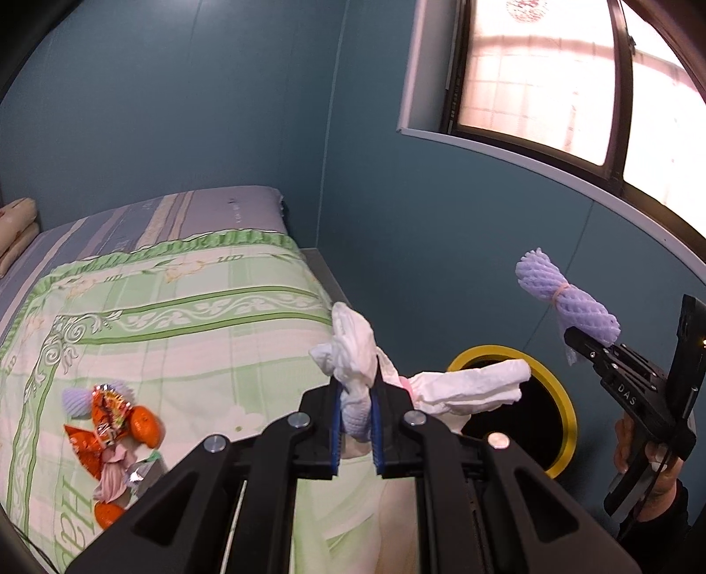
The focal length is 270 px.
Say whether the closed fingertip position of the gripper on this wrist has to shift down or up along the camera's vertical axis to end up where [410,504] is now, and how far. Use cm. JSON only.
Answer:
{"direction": "down", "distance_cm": 21.3}

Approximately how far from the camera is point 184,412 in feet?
1.025

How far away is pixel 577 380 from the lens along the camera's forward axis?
0.361 meters

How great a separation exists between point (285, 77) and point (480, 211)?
1341 millimetres

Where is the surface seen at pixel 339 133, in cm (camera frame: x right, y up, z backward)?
(-7.1, 88.8, -124.5)

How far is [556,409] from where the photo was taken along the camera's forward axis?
364 mm

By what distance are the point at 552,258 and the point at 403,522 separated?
1.601ft

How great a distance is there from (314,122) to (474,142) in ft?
3.820

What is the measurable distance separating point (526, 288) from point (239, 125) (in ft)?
5.166

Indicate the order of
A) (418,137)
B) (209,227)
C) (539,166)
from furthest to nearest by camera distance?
(209,227)
(418,137)
(539,166)

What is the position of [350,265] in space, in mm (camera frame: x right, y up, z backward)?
(-14, 175, -1341)

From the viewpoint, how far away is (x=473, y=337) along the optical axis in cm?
63.3

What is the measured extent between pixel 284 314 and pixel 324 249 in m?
1.277

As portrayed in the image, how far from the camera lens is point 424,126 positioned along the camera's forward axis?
2.568 ft

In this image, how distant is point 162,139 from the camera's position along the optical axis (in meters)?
1.031

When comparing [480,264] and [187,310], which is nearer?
[187,310]

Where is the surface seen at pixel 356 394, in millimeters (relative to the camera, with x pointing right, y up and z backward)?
(1, -35, -98)

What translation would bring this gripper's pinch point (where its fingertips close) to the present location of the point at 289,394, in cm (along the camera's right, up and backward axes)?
(-8.7, -9.6, -22.3)

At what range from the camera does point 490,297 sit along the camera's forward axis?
568 mm

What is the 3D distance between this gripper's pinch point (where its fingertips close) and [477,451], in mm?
75

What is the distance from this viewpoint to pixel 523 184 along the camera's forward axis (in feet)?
1.404

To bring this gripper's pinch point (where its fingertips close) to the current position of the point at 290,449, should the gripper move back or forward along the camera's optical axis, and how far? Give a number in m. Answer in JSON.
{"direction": "back", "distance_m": 0.066}

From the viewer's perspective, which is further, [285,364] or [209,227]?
[209,227]

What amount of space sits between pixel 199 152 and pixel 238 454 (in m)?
1.642

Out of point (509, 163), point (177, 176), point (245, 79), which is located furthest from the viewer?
point (177, 176)

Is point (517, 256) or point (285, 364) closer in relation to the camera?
point (285, 364)

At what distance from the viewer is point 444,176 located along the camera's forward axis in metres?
0.640
